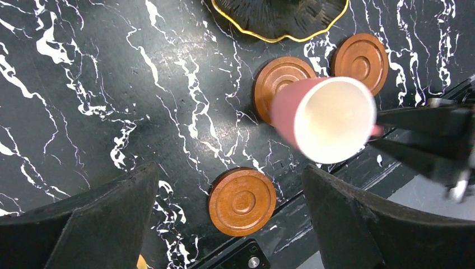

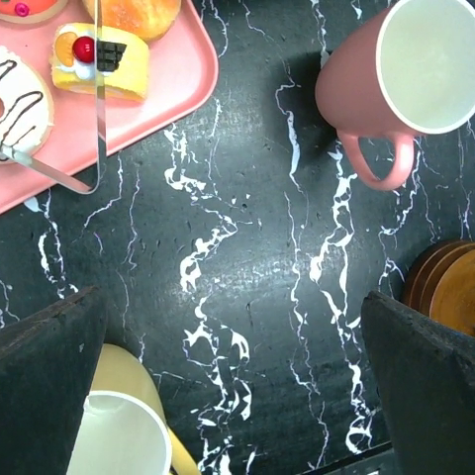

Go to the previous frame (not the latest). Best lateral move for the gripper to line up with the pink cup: right.
